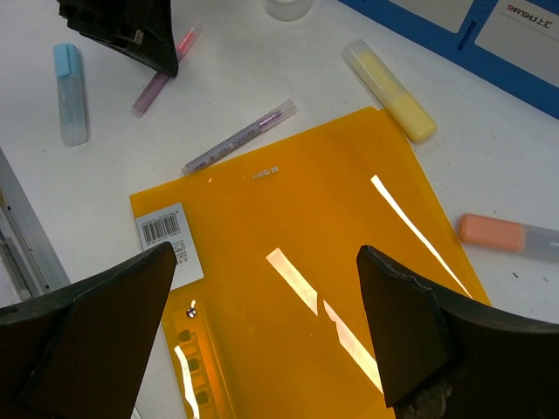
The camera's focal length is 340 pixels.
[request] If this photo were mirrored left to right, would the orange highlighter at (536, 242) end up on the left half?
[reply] Yes
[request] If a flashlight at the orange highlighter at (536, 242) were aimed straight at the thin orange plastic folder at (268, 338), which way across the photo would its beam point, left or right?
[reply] Left
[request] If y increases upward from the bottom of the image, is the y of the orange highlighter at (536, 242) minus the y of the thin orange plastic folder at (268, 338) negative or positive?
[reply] Positive
